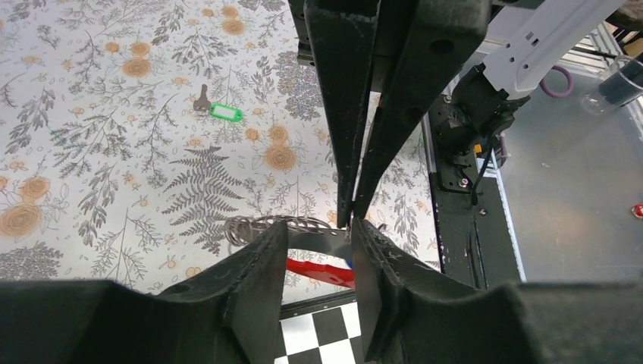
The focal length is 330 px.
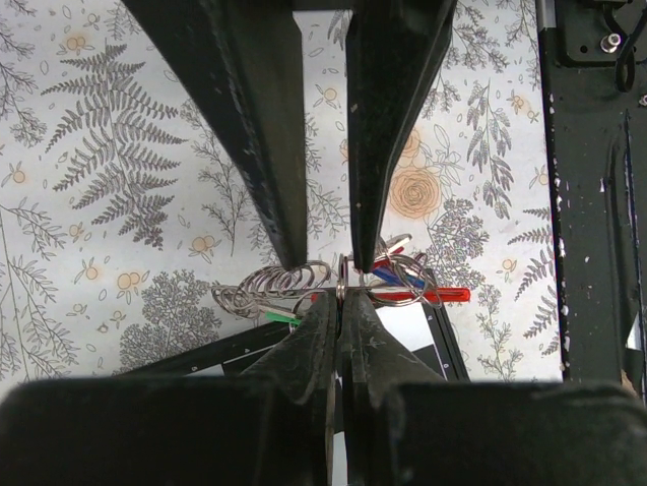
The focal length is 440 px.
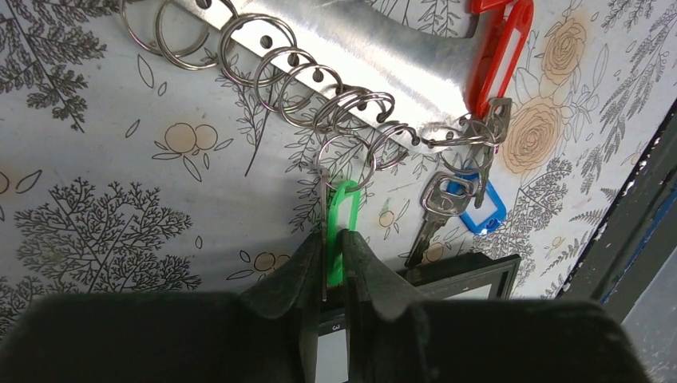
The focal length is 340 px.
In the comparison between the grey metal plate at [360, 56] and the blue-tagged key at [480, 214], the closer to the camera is the grey metal plate.
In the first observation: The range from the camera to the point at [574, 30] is 33.9 cm.
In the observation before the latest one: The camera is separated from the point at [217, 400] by 3.3 cm.
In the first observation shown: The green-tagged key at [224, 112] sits 49.4 cm from the camera.
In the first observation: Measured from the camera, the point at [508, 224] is 50.6 cm away.
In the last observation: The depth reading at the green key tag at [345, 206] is 14.6 cm.
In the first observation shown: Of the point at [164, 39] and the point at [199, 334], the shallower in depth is the point at [199, 334].
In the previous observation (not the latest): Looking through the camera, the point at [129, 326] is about 32.5 cm away.
